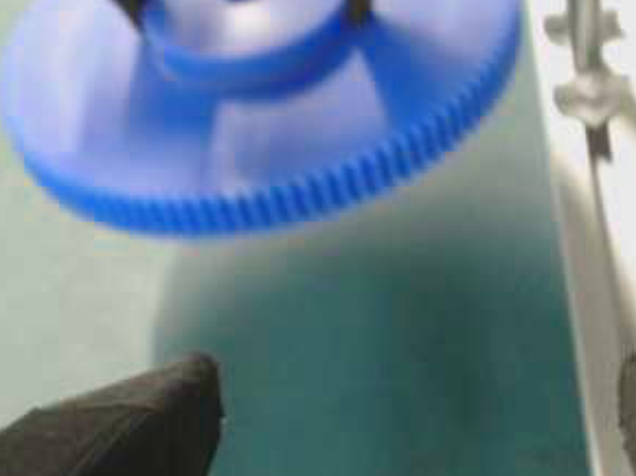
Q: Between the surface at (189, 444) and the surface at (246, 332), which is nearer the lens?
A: the surface at (189, 444)
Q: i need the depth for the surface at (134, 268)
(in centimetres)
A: approx. 46.9 cm
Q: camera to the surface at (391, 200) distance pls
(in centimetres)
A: approx. 46.4 cm
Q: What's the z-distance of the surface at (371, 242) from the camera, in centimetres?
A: approx. 45.4 cm
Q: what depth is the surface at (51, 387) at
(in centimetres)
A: approx. 44.5 cm
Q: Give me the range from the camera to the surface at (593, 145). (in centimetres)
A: approx. 44.1 cm
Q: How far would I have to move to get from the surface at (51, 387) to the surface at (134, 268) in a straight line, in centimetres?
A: approx. 4.9 cm
